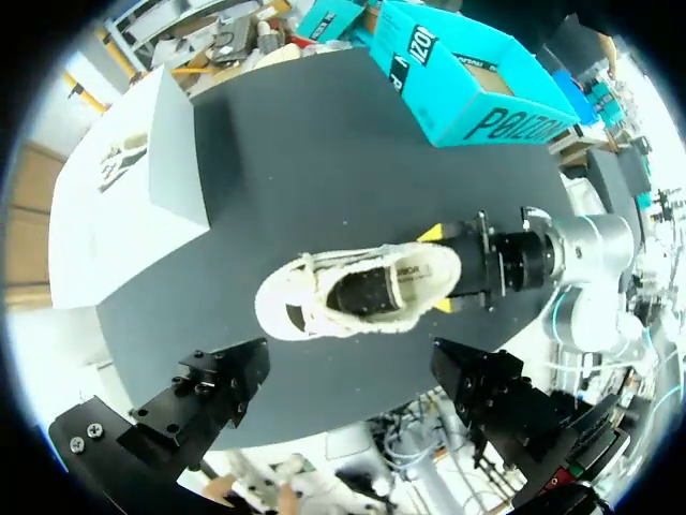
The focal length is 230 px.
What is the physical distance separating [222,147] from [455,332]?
482 mm

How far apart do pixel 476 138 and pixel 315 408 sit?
1.728ft

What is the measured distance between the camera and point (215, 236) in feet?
0.954

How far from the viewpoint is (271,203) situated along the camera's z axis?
0.991ft

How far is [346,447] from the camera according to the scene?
75.8 cm

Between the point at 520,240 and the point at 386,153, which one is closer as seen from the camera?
the point at 520,240

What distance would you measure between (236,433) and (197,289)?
260mm

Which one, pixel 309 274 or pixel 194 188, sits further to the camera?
pixel 194 188

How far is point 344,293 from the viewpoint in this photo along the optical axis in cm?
24.0

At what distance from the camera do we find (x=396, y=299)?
0.758ft

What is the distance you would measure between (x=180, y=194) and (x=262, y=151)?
0.479 ft

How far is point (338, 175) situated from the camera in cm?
31.4

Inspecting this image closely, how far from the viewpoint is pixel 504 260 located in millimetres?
238

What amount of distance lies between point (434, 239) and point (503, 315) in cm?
20.8

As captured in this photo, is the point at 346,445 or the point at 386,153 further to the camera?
the point at 346,445

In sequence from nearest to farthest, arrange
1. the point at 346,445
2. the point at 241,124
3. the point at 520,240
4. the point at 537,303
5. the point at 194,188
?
the point at 520,240 < the point at 194,188 < the point at 241,124 < the point at 537,303 < the point at 346,445

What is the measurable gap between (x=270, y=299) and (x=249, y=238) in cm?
10.4

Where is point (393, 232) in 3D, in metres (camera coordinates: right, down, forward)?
(0.064, -0.045, 0.317)

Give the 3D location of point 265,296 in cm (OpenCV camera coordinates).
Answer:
(-9.9, 3.9, 25.3)

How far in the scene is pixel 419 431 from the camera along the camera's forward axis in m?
0.816

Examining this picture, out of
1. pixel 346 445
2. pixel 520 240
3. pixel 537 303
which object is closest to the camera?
pixel 520 240

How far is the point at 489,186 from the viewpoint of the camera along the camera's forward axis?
341mm

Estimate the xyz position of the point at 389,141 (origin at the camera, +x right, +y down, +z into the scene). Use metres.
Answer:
(0.065, -0.198, 0.325)
